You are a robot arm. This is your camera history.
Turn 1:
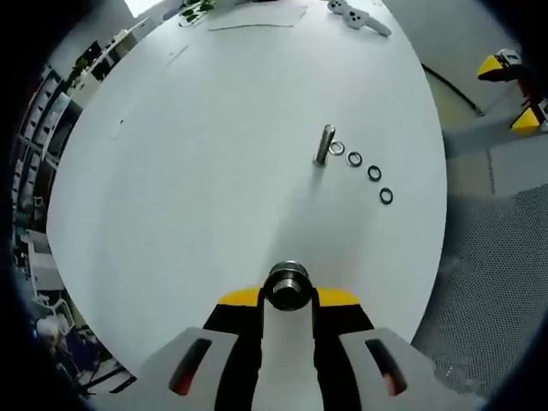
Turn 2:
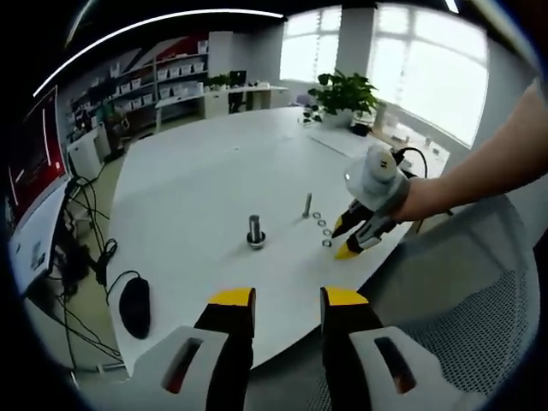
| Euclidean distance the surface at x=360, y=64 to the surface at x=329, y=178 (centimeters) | 282.4 |
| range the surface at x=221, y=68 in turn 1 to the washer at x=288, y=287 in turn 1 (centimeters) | 33.5 |
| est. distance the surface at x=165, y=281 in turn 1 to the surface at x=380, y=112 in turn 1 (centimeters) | 35.8 |
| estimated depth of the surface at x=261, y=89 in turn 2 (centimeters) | 274.8 |
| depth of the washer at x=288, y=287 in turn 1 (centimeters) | 11.2 |
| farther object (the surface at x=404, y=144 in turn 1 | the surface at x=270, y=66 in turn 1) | surface at x=270, y=66 in turn 1 |
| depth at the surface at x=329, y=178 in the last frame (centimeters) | 52.7 |
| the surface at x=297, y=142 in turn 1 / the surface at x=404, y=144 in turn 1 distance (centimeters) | 14.6 |
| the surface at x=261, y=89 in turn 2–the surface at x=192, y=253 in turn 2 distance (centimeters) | 331.5 |
